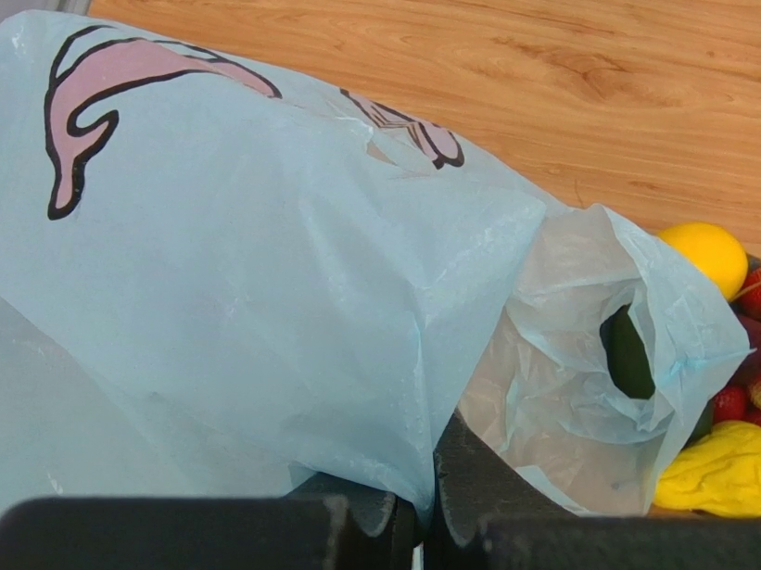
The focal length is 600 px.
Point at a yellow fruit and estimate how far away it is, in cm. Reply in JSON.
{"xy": [701, 241], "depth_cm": 41.0}
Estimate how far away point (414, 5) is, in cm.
53.7
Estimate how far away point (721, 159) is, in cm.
54.0
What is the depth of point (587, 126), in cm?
52.6
